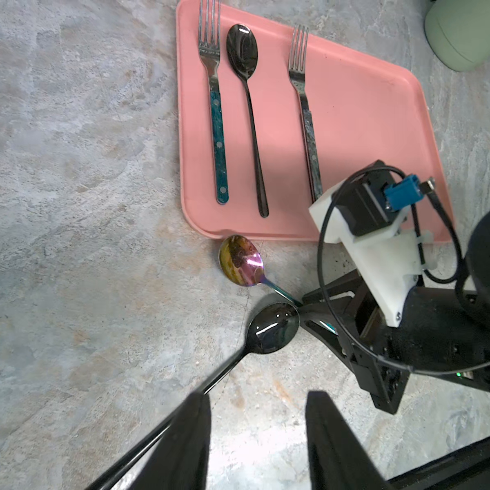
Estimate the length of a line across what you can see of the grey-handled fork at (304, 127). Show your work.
True size ≈ 22.2 cm
Opposite edges: (296, 27), (311, 197)
Size in pixels = sqrt((311 - 296)^2 + (197 - 27)^2) = 171 px
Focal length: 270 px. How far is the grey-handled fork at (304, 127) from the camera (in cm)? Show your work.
Distance from the camera = focal length * true size / size in pixels = 270 * 22.2 / 171 = 35.1 cm
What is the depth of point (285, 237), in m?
0.284
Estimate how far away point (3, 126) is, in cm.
22.1
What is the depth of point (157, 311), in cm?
23.2
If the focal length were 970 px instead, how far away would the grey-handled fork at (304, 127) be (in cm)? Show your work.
Distance from the camera = focal length * true size / size in pixels = 970 * 22.2 / 171 = 125.9 cm
